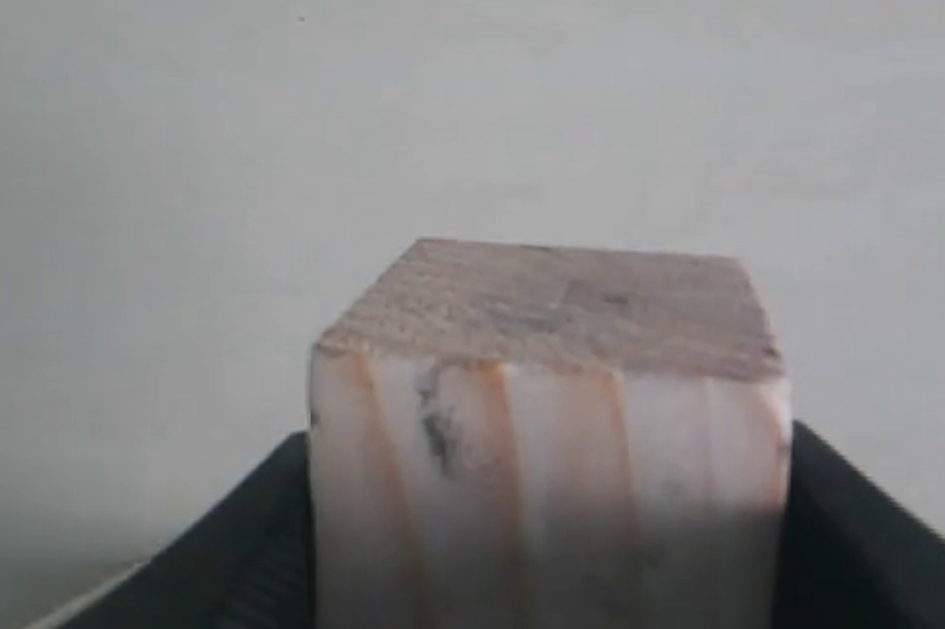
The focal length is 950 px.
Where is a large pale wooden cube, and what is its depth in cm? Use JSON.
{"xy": [550, 435], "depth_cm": 8.9}
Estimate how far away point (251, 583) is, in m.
0.083
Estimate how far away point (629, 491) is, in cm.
9.0
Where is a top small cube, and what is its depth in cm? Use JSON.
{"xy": [456, 300], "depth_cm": 10.7}
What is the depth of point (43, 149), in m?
0.314
